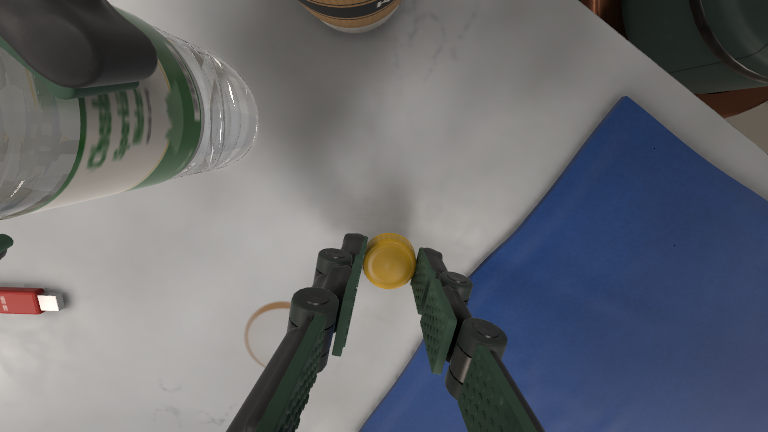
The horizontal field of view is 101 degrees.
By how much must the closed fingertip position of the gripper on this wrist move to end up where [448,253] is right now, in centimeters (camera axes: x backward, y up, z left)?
(-5.6, 0.5, -4.2)

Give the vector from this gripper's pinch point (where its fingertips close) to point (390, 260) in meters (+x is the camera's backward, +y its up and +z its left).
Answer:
(-0.013, 0.006, 0.000)

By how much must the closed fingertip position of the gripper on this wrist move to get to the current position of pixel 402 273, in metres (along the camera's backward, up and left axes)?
(-0.015, -0.001, -0.007)

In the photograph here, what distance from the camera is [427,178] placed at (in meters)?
0.210

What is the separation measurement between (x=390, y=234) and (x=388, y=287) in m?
0.030

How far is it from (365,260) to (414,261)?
1.09 inches

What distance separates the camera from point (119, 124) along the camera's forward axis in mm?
82

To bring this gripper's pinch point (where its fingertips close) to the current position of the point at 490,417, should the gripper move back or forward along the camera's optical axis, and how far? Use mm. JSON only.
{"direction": "back", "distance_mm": 79}

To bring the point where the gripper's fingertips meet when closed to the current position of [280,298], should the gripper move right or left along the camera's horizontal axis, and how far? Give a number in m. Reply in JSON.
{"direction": "left", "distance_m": 0.078}

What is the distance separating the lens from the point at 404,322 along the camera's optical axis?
23.7cm

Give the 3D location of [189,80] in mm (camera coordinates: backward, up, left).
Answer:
(-113, 48, 68)

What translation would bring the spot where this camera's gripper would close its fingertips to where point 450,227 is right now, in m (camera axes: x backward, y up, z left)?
(-0.051, 0.024, -0.042)

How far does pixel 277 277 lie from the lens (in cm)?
22.7

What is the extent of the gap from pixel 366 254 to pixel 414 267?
0.028 metres

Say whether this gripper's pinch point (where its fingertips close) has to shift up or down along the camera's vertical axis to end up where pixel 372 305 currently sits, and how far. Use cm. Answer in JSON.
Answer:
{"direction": "down", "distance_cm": 3.4}

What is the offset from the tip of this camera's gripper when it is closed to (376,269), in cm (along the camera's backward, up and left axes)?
(-1.4, 0.1, 0.8)

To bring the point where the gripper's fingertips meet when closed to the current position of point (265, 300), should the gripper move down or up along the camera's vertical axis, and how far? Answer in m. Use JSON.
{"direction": "down", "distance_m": 0.030}

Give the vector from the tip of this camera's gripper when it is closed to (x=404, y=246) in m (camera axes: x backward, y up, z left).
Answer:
(-0.011, 0.015, -0.008)

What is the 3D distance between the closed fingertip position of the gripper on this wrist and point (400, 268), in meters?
0.015

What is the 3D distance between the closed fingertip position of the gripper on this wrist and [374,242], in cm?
2.3
